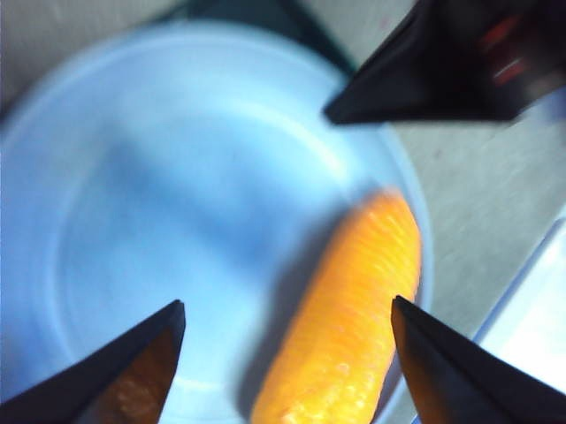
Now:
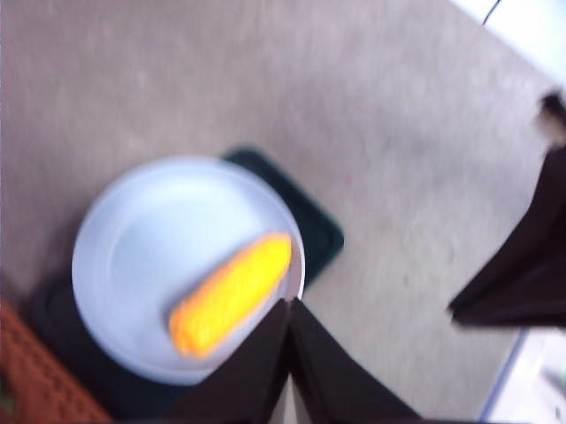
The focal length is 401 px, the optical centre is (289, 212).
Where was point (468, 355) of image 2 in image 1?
[495, 241]
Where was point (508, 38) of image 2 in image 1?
out of view
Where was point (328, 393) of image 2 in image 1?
on the gripper
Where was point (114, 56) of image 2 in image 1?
out of view
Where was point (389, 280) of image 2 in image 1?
[418, 152]
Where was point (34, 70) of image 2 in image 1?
out of view
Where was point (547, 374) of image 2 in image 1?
out of view
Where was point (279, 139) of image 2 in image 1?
out of view
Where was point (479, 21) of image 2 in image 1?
out of view
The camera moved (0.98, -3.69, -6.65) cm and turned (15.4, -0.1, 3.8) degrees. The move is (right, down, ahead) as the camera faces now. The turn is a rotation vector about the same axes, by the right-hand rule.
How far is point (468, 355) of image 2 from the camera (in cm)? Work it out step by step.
Match in image 1: (495, 241)
Lens distortion: small
Without the rotation = (495, 241) rotated by (-15.4, 0.1, -3.8) degrees = (512, 339)
Shift in x = 512 - 468 = 44 px
Pixels from centre = 512 - 289 = 223 px
Depth = (focal length · move right - pixels from centre · move ahead) / shift = (401 · 0.98 - 223 · (-6.65)) / 44 = (392.98 - (-1482.95)) / 44 = 1875.93 / 44 = 42.6 cm
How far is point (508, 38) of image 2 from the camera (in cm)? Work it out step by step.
Match in image 1: out of view, so can't triangulate
Estimated depth ≈ 73.8 cm
